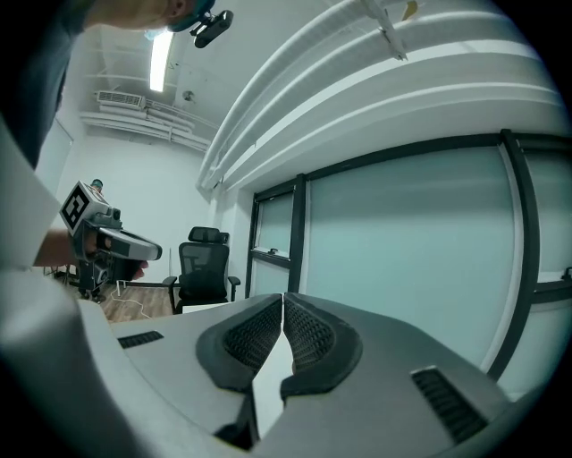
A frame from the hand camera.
Query: Is the gap between the camera and the spot at <266, 101> smaller than 10 feet?
Result: yes
Query: Need depth of the spot at <221, 285> from the camera. No need to be exact.
Result: around 4 feet
Query: i need the depth for the spot at <181, 246>
No need to be exact.
Result: around 4 feet
